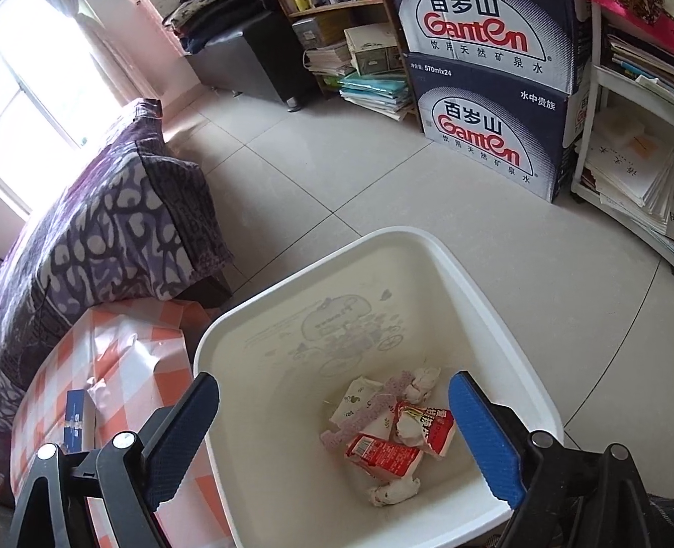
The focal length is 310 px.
What's the depth of the white bin near (532, 383) in this frame?
(A) 0.145m
(B) 0.075m
(C) 0.281m
Answer:
(A) 0.145m
What's the depth of pixel (463, 211) in this frame?
(A) 0.553m
(B) 1.068m
Answer:
(A) 0.553m
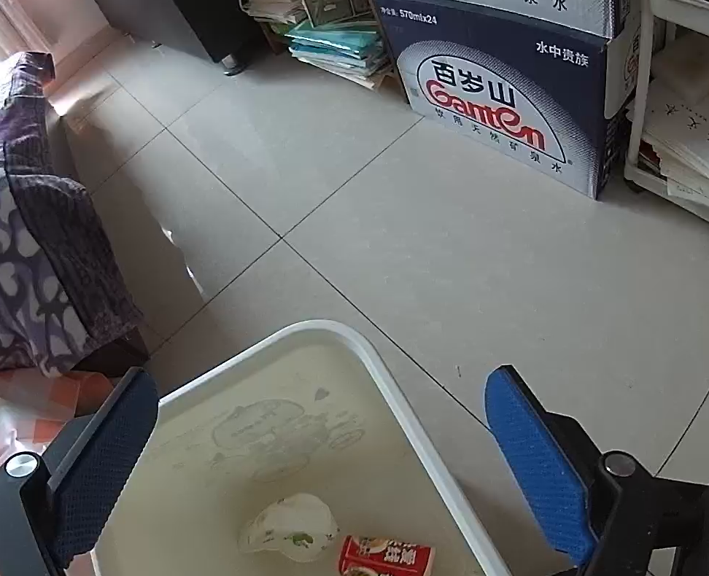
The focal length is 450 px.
What's the depth of the white wrapper near (292, 529) in this frame?
(A) 0.408m
(B) 0.624m
Answer:
(A) 0.408m
What's the depth of the red wrapper near (386, 569) in this frame?
(A) 0.232m
(B) 0.532m
(C) 0.805m
(D) 0.351m
Answer:
(D) 0.351m
